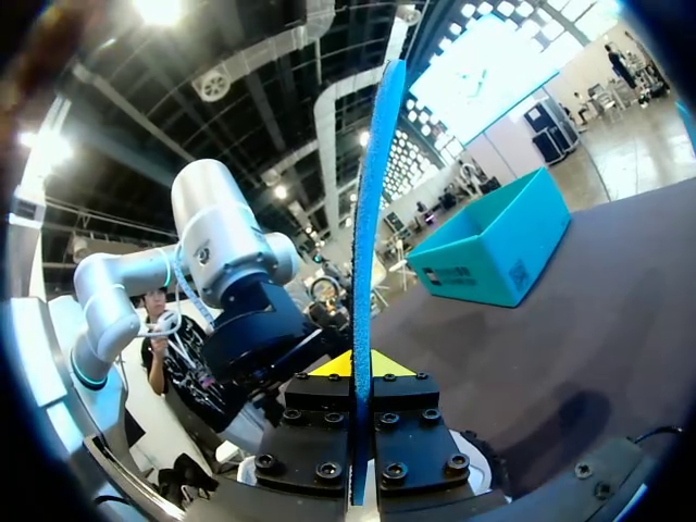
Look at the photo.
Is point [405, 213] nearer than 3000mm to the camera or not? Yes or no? no
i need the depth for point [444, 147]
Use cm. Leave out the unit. 555.5
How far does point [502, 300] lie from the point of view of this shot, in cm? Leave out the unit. 34.0
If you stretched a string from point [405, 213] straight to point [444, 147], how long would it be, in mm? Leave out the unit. 2366
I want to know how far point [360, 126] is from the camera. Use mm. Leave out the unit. 6032
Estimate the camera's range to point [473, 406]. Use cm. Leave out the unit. 21.7
